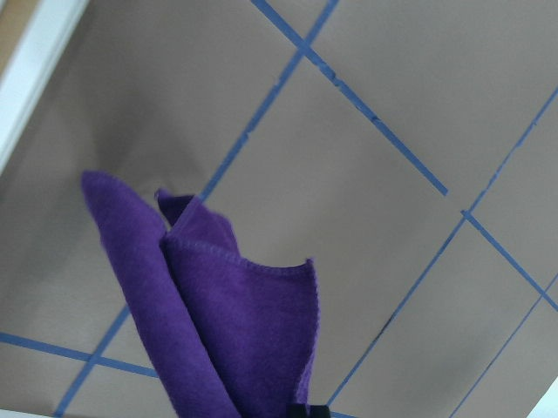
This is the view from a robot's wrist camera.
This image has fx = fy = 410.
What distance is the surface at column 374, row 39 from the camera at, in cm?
around 44.6 centimeters
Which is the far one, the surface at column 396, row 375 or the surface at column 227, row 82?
the surface at column 396, row 375
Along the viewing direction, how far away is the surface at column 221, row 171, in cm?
around 42.3 centimeters
